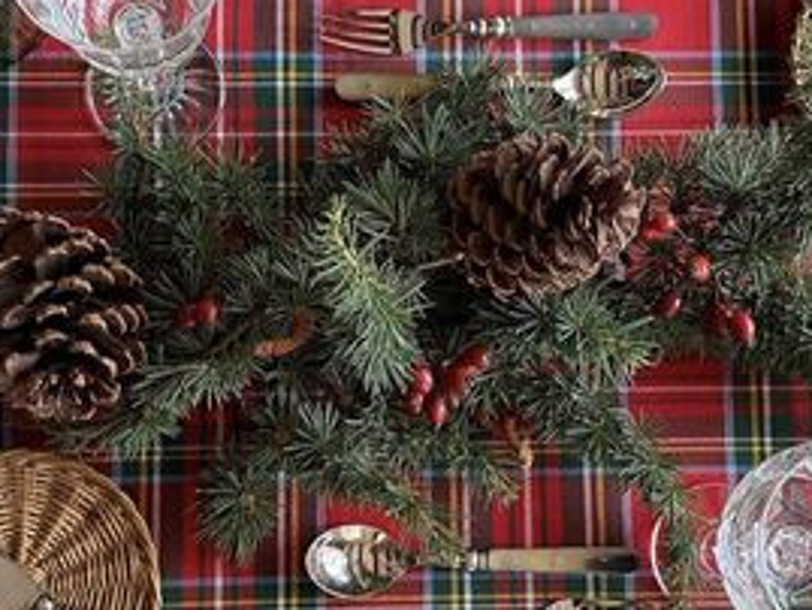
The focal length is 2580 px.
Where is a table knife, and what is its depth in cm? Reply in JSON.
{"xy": [22, 593], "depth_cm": 114.8}
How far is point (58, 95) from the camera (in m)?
1.213
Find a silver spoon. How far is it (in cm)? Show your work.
Location: (572, 86)
Edge pixels: (336, 86), (665, 80)
Size in pixels = sqrt((665 - 336)**2 + (86 - 80)**2) = 329 px
True size ~ 15.5 cm
Depth = focal length * true size / size in pixels = 2580 * 15.5 / 329 = 121.6 cm
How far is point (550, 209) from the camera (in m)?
1.053
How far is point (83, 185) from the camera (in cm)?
121.0
